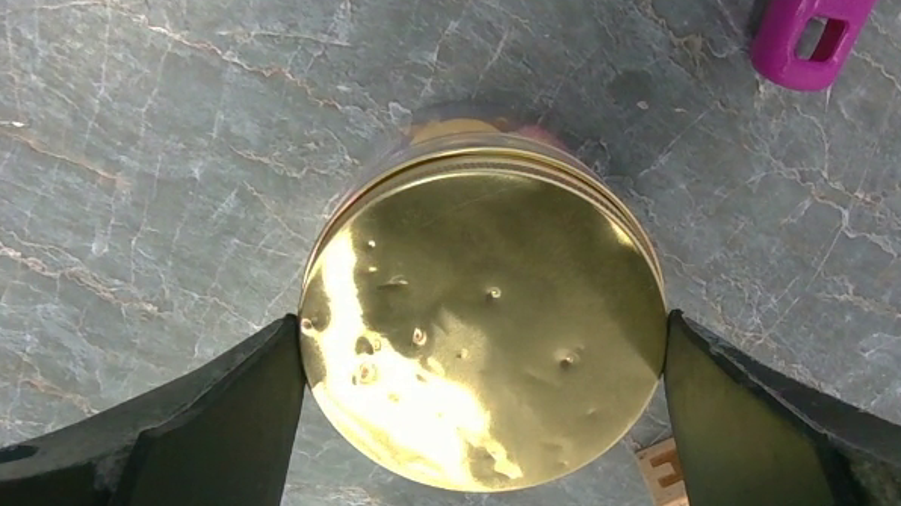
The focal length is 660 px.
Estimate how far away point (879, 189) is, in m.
0.22
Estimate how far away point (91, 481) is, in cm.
6.9
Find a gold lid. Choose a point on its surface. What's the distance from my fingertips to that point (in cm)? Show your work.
Where the fingertips would meet: at (485, 331), depth ≈ 15.0 cm
Gold lid: at (484, 299), depth ≈ 14.1 cm
Ahead = object depth − fingertip depth = 14.1 − 15.0 = -0.9 cm
Right of the fingertips ≈ 0.0 cm
Down from the fingertips ≈ -0.8 cm
Total distance = √(ahead² + right² + down²) = √((-0.9)² + 0.0² + (-0.8)²) = 1.2 cm
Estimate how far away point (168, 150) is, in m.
0.20
